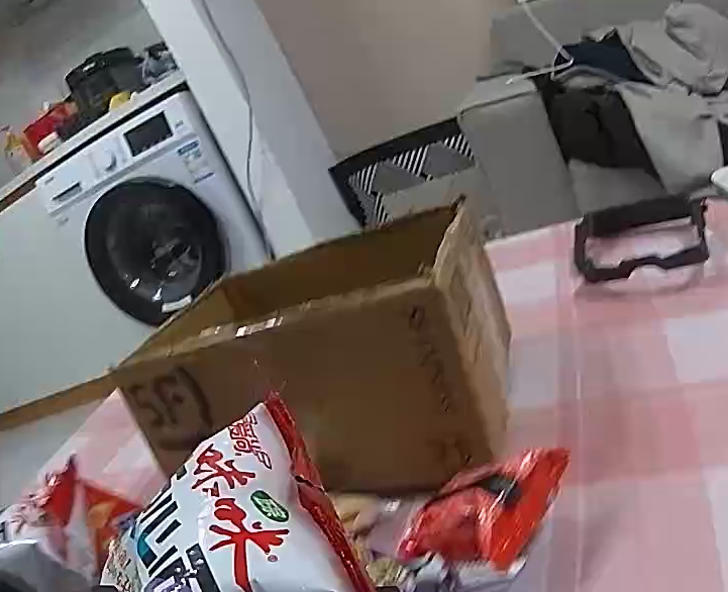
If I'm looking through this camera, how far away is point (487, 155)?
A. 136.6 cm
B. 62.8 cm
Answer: A.
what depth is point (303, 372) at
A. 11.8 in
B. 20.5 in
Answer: A.
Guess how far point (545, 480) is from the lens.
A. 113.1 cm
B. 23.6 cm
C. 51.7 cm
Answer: B.
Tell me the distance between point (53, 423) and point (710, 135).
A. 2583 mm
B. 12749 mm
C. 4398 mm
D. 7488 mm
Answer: A.
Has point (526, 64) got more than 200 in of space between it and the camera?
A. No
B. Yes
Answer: A.
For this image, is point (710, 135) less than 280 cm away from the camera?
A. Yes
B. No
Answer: A.
